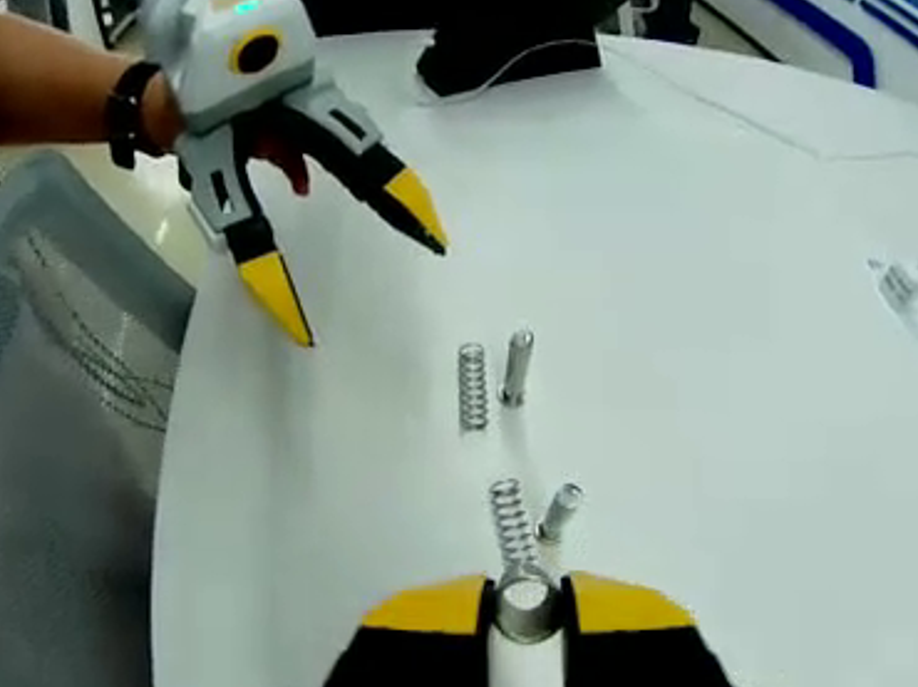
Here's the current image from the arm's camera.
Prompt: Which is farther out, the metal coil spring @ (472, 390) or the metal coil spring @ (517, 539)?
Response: the metal coil spring @ (472, 390)

